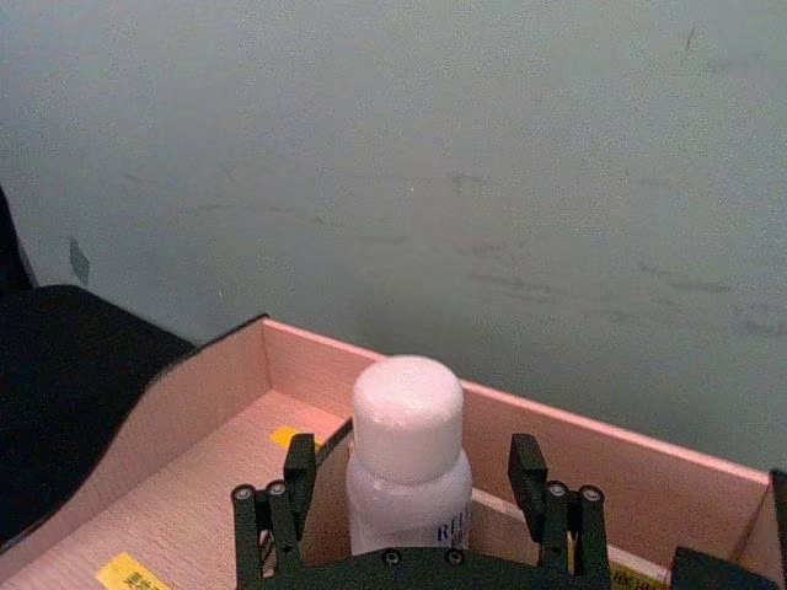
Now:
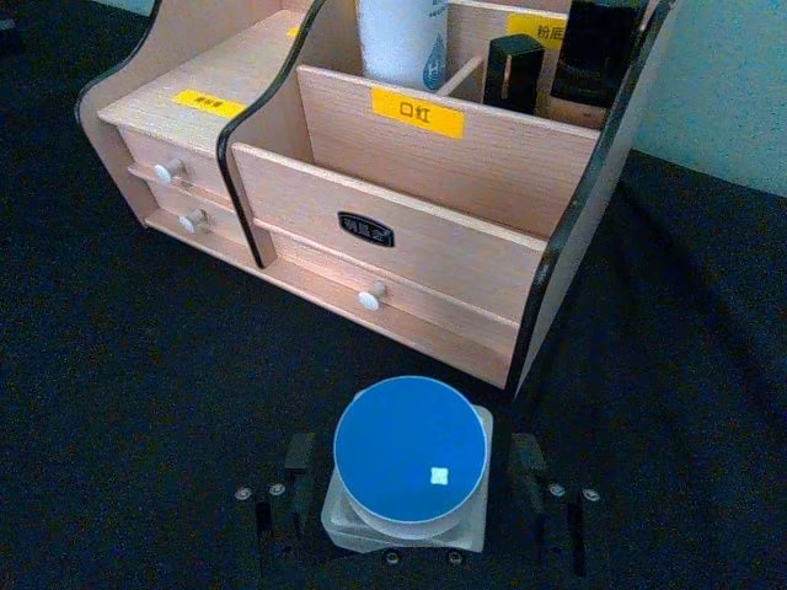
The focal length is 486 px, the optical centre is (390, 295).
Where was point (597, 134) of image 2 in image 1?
out of view
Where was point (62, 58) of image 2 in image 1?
[41, 374]
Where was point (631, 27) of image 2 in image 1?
out of view
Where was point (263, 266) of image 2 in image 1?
out of view
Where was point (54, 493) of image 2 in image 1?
out of view
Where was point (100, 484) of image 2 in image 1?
out of view
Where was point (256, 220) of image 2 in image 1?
out of view
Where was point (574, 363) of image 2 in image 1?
out of view
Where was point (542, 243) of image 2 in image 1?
out of view
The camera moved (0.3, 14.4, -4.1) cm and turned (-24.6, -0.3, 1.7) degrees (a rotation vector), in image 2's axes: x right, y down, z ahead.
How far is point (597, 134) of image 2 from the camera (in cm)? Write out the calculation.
Match in image 1: out of view, so can't triangulate
Depth ≈ 19.6 cm
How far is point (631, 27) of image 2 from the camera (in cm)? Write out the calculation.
Match in image 1: out of view, so can't triangulate
Depth ≈ 18.2 cm
